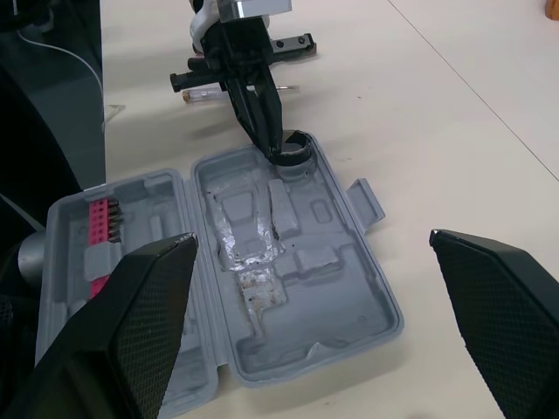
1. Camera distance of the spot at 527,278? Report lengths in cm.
6.7 cm
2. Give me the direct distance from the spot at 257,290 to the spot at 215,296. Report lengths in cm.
3.4 cm
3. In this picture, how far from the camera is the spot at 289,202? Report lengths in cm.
32.5 cm
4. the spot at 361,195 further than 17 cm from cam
yes
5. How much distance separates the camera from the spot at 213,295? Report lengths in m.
0.279 m
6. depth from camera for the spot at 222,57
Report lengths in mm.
311 mm
